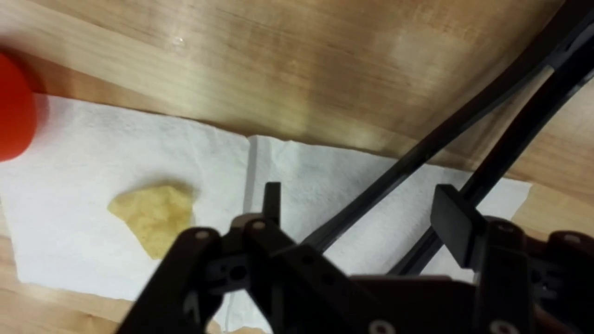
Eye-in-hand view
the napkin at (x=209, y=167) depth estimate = 19.6 centimeters.
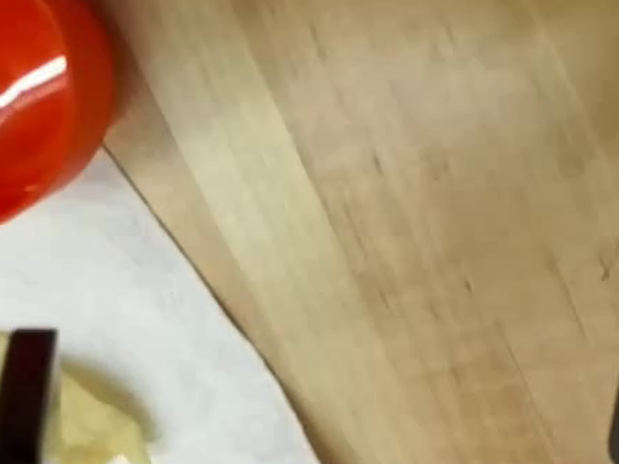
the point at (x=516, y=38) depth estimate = 22.4 centimeters.
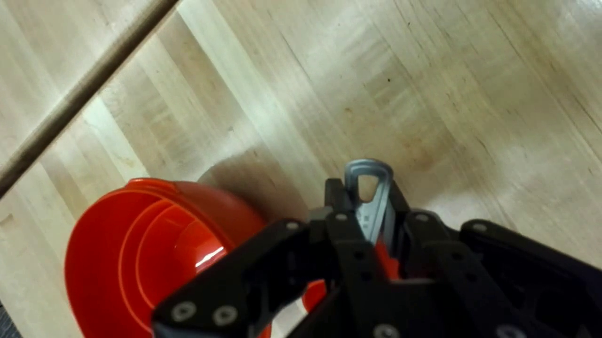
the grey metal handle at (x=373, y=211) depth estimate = 16.4 centimeters.
